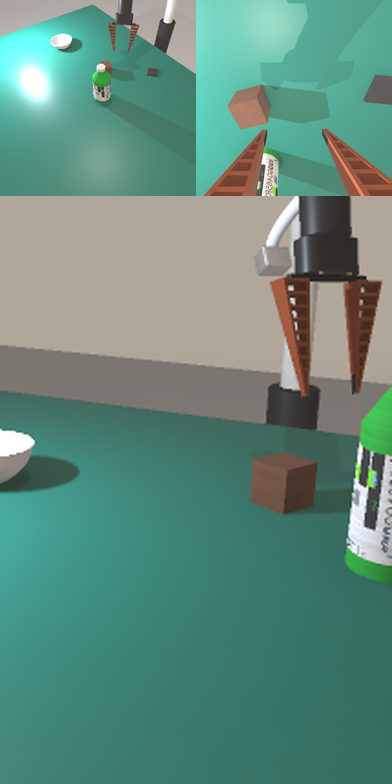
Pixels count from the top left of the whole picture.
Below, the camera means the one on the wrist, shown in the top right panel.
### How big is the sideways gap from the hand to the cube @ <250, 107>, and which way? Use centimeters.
left 5.9

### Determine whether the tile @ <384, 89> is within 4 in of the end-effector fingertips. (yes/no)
No.

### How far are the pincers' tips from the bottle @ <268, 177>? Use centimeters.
15.8

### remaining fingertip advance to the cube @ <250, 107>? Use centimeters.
5.8

